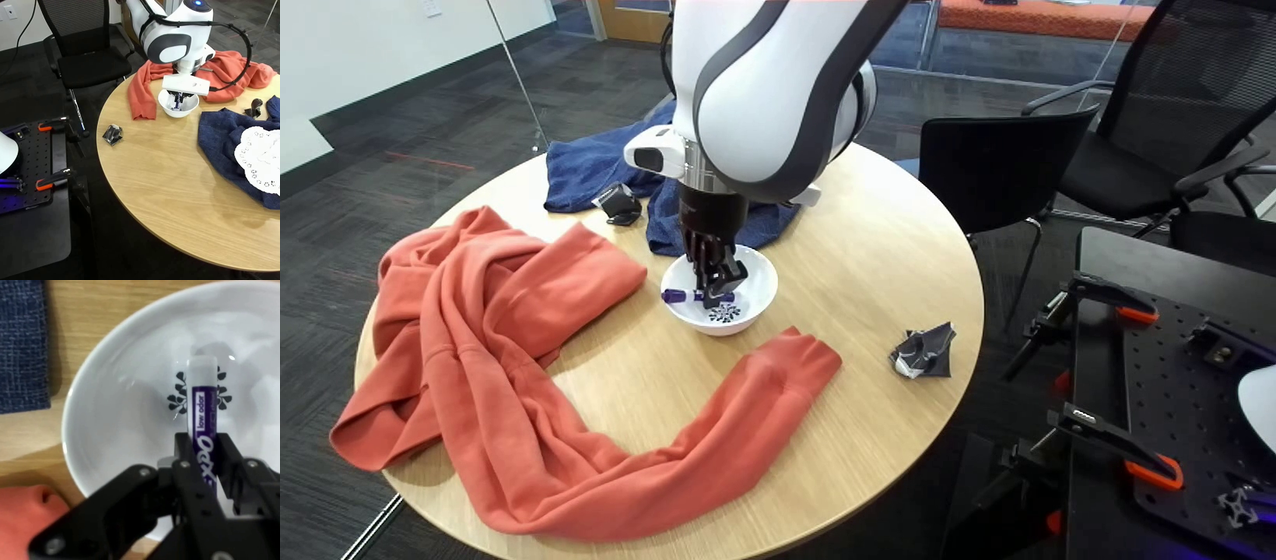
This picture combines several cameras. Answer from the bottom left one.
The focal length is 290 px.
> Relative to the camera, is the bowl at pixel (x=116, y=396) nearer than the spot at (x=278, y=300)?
no
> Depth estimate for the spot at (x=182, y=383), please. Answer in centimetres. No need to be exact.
roughly 18 cm
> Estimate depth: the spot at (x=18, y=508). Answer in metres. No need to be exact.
roughly 0.21 m
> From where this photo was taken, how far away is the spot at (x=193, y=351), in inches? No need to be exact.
roughly 7 in
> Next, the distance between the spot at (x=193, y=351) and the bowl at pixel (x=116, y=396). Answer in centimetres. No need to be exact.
roughly 5 cm
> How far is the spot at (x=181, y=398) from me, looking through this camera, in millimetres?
roughly 189 mm
